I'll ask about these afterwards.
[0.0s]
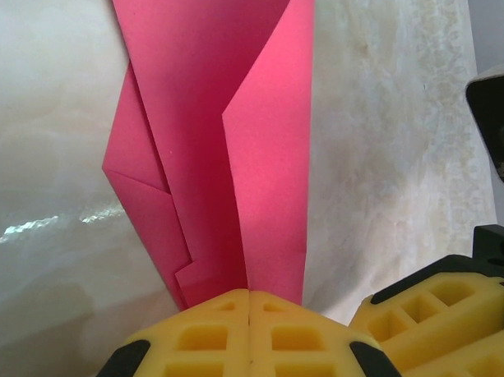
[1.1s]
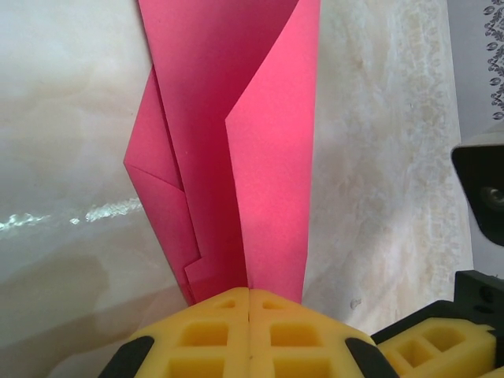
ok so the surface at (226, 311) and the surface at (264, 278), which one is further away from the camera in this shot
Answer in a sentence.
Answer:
Of the surface at (226, 311) and the surface at (264, 278), the one sitting further away is the surface at (264, 278).
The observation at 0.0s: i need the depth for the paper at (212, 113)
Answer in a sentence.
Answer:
The estimated depth of the paper at (212, 113) from the camera is 93mm.
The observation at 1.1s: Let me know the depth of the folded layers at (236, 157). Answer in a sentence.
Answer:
Judging by eye, the folded layers at (236, 157) are 88mm from the camera.
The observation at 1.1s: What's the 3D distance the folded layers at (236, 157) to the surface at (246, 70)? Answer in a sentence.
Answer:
Going straight from the folded layers at (236, 157) to the surface at (246, 70) covers 29mm.
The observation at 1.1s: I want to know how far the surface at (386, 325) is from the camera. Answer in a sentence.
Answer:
The depth of the surface at (386, 325) is 217mm.
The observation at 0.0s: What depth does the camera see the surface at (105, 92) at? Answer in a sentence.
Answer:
The distance between the camera and the surface at (105, 92) comes out to 86mm.
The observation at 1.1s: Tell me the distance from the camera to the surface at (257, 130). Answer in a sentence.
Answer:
Judging by eye, the surface at (257, 130) is 91mm from the camera.
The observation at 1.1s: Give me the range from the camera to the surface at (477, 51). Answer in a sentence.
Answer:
The surface at (477, 51) has a depth from the camera of 540mm.
